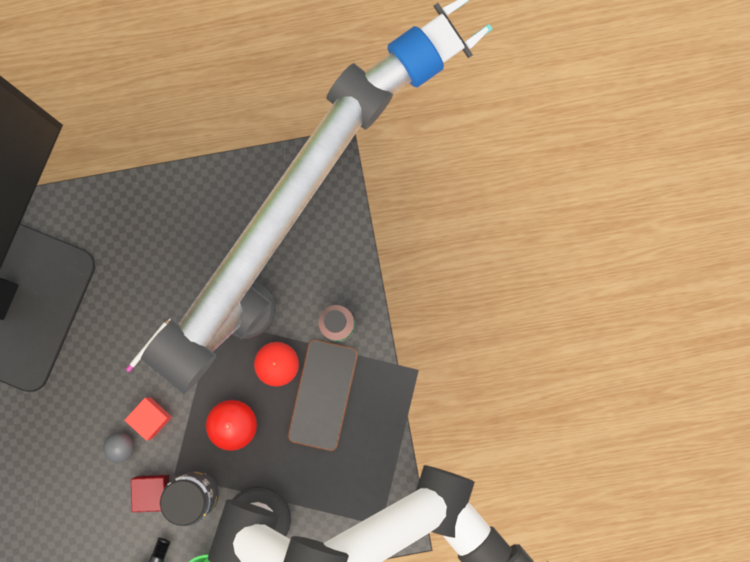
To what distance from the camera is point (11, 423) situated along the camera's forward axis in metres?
1.713

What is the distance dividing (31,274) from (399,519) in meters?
0.656

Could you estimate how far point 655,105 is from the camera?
2525 mm

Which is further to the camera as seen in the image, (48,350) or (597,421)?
(597,421)

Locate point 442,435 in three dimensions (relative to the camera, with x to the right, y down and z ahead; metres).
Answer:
(0.141, 0.321, 2.473)

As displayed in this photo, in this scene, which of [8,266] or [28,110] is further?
[8,266]

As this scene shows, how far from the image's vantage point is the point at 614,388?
8.134 ft

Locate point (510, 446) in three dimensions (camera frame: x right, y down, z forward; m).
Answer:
(0.282, 0.344, 2.471)

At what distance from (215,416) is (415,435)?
0.885m

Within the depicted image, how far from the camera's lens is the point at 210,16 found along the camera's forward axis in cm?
254.4

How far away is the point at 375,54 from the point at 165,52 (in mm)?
446

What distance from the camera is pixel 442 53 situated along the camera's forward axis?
162.5 cm

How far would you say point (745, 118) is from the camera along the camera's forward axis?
2522 millimetres

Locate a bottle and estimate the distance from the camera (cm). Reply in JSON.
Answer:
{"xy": [337, 323], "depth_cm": 158.7}

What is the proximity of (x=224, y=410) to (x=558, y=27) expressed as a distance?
1289mm

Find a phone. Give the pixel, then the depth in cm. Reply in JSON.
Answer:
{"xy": [322, 395], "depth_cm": 170.5}

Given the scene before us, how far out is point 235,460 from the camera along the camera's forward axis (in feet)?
5.598

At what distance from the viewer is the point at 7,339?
171.2cm

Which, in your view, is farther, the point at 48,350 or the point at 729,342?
the point at 729,342
